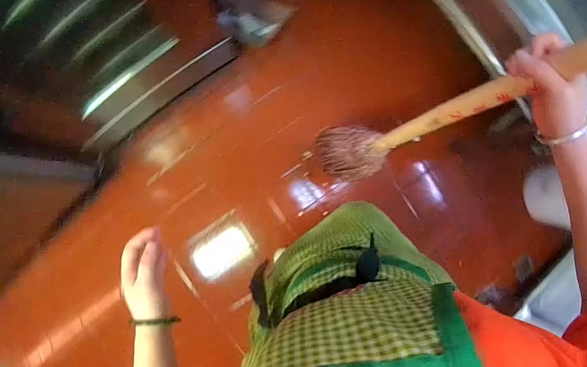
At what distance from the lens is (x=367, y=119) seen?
1850 millimetres

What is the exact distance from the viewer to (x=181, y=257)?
4.320 feet

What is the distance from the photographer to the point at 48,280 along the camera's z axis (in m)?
1.195

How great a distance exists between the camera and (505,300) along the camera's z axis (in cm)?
123.3

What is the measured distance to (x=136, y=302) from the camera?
1.152ft

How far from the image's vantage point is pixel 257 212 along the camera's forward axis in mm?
1667

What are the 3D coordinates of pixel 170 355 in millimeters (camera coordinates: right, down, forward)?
(-151, 206, 350)

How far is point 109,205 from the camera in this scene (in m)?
1.255

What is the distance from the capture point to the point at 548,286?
105.3 centimetres

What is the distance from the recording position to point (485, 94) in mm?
325
